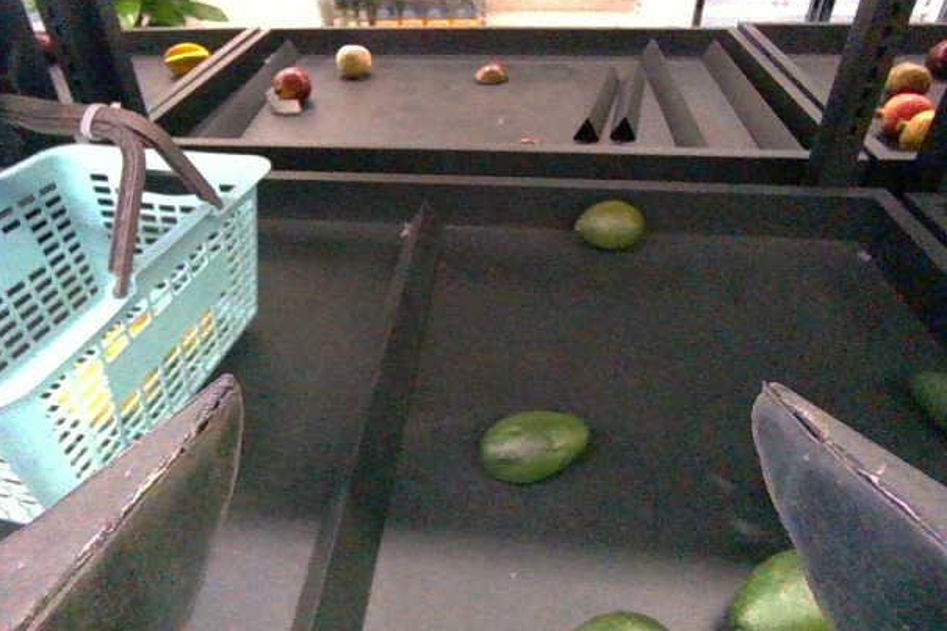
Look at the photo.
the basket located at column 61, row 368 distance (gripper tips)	38.6 cm
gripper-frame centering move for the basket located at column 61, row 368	left by 25.2 cm / down by 18.4 cm
